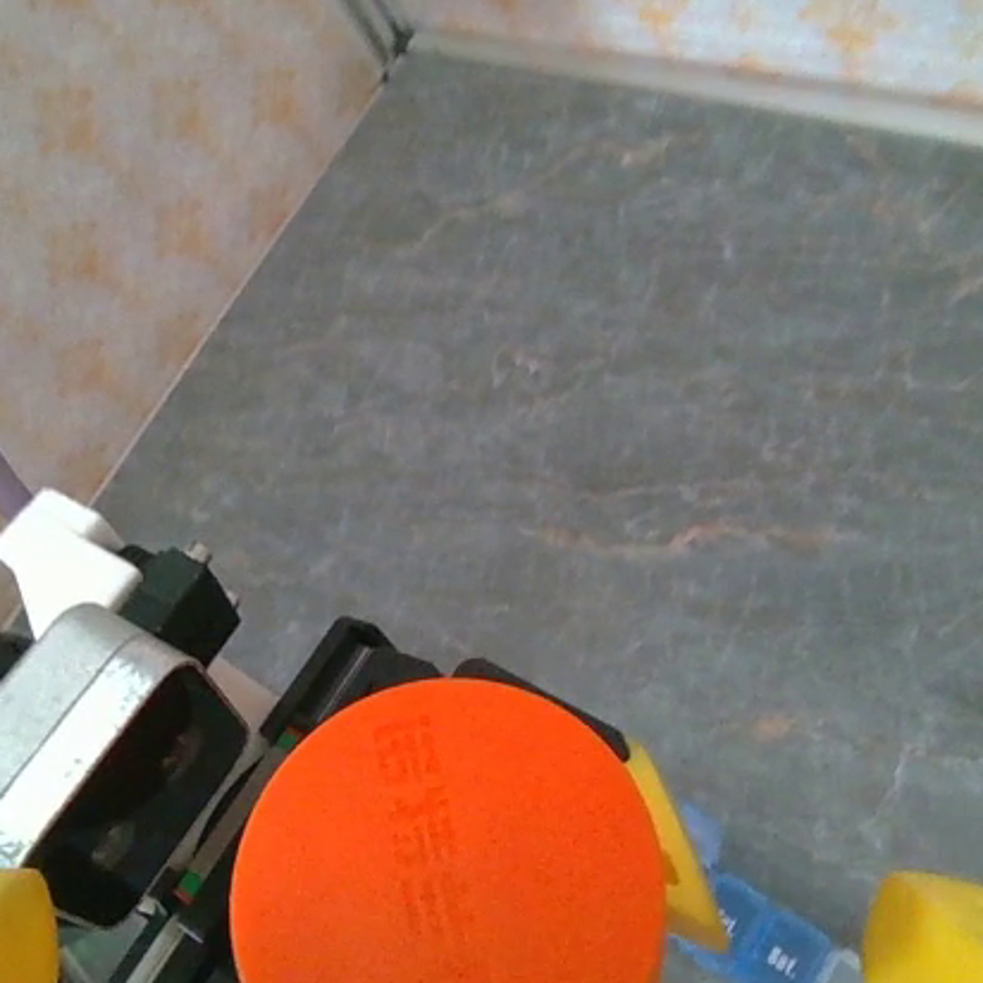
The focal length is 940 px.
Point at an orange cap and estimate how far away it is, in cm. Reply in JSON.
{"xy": [452, 883], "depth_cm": 10.0}
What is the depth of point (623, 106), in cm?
65.5
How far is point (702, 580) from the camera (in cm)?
50.3
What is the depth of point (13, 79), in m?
0.651
